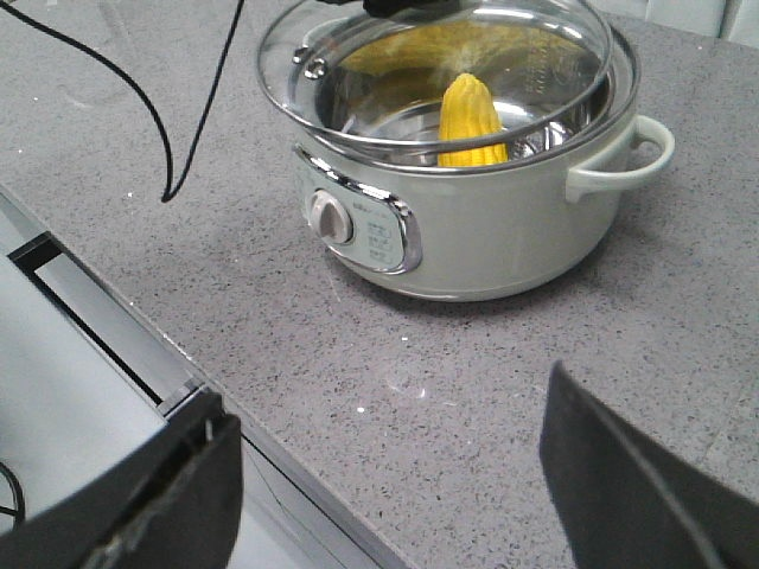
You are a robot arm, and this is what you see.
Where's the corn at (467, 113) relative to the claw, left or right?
right
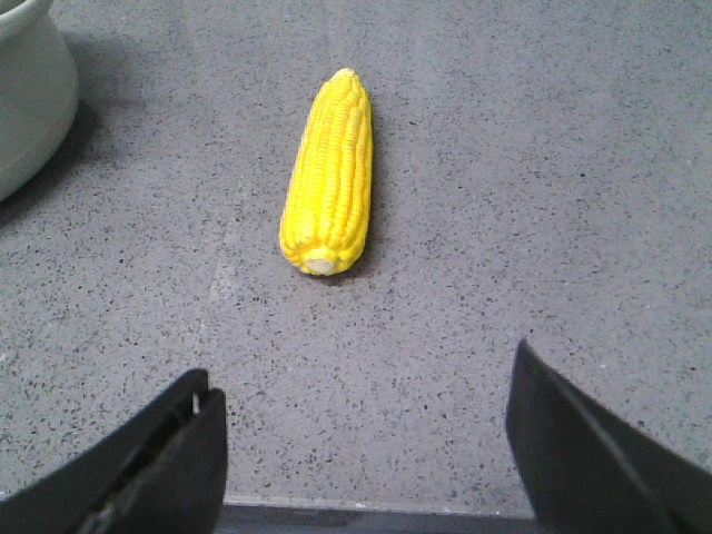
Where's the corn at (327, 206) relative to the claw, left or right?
left
